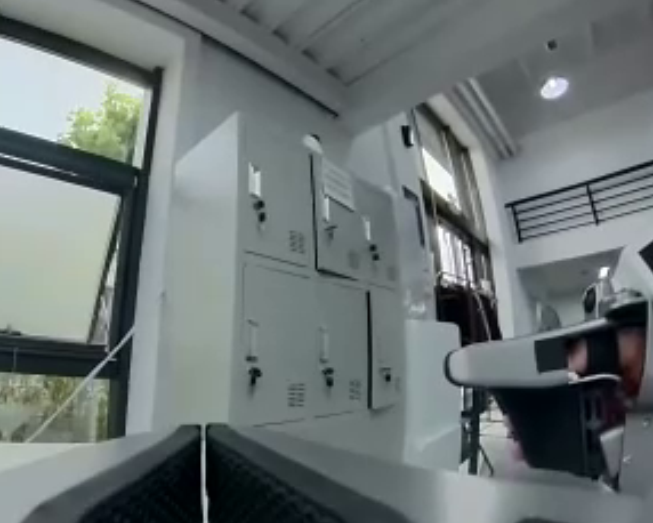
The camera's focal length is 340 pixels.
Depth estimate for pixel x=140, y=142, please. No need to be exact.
~1.46 m

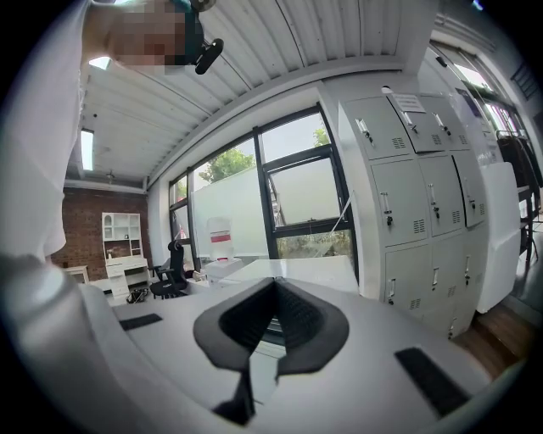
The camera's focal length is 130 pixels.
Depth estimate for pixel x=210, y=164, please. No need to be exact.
~2.21 m

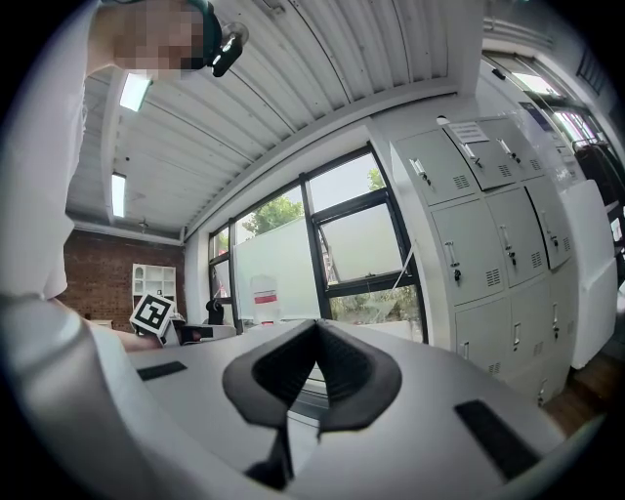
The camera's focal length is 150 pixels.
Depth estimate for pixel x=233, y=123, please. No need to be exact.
~1.27 m

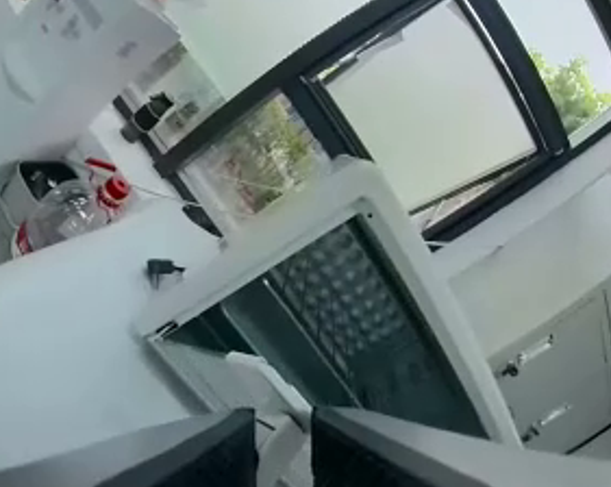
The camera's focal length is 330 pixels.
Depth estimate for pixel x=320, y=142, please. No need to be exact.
~1.34 m

